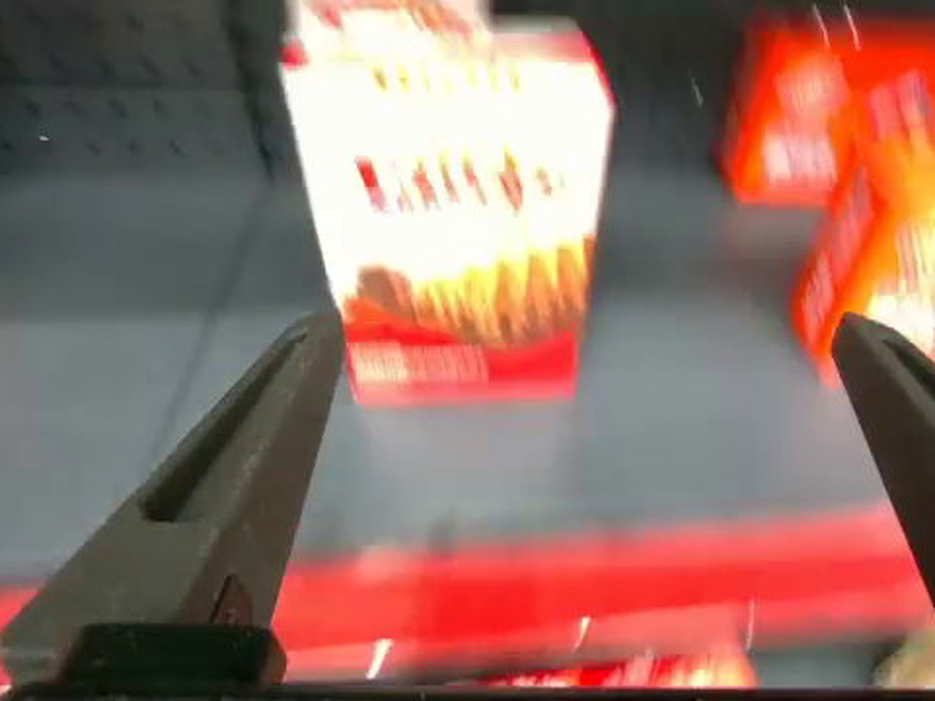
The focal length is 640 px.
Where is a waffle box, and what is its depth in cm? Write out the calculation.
Pixel: (454, 164)
Opposite edges: (320, 245), (602, 184)
Span in the image = sqrt((602 - 320)**2 + (245 - 184)**2) = 289 px
True span ~ 11.2 cm
Distance = focal length * true span / span in the image = 640 * 11.2 / 289 = 24.8 cm
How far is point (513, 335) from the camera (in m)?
0.283
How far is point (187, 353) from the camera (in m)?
0.306
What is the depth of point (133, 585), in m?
0.066
